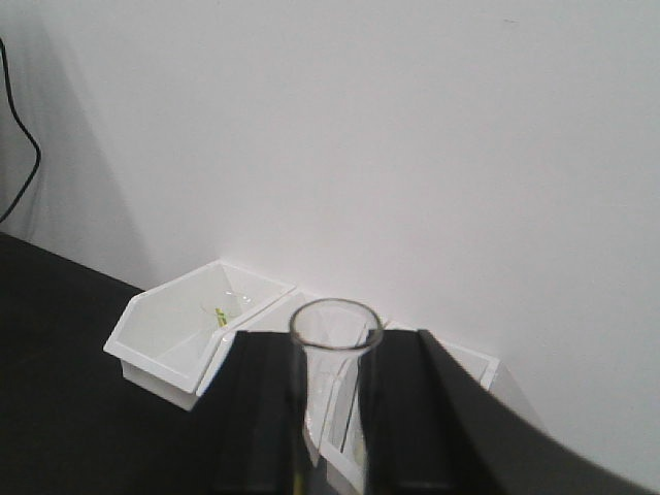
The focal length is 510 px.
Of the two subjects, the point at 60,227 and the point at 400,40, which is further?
the point at 60,227

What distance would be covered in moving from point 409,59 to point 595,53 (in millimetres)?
209

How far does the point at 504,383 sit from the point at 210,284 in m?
0.47

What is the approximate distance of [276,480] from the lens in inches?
2.91

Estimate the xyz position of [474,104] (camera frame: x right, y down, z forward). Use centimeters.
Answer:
(18.1, -15.7, 62.1)

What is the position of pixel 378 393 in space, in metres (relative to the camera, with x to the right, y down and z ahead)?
(0.010, 0.030, 0.095)

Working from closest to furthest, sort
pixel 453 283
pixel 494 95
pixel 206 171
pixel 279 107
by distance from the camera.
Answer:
pixel 494 95 < pixel 453 283 < pixel 279 107 < pixel 206 171

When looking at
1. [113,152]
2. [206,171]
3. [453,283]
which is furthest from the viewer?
[113,152]

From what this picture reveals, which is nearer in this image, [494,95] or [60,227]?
[494,95]

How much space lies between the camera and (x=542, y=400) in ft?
2.20

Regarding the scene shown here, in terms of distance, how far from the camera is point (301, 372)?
4.10 inches

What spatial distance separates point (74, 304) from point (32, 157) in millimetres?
344

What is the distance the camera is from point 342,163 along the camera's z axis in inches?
28.37

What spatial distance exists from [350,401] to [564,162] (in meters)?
0.57

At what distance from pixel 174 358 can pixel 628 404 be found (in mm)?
620

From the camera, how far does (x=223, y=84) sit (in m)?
0.78

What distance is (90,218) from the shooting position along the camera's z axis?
100.2cm

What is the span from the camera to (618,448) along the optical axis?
0.64m

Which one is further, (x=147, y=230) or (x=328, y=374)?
(x=147, y=230)

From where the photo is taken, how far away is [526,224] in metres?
0.63

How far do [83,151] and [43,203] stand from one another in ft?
0.59

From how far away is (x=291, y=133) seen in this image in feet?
2.45

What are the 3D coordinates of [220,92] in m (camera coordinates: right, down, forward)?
(-0.164, -0.218, 0.788)
